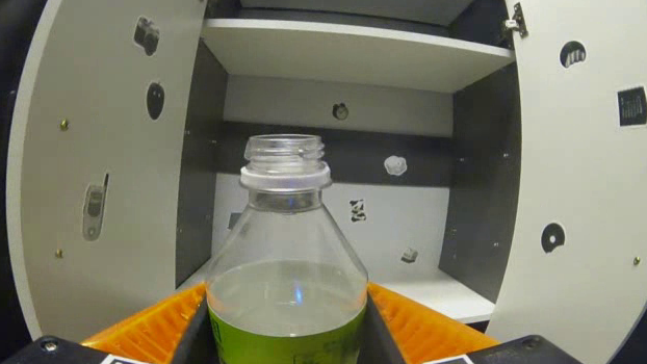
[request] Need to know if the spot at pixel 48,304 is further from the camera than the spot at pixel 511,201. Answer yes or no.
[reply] No.
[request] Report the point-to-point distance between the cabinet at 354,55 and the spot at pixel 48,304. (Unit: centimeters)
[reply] 52.1
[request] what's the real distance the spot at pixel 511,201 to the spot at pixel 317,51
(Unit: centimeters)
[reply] 39.6
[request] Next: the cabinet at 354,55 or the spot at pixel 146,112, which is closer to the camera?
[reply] spot at pixel 146,112
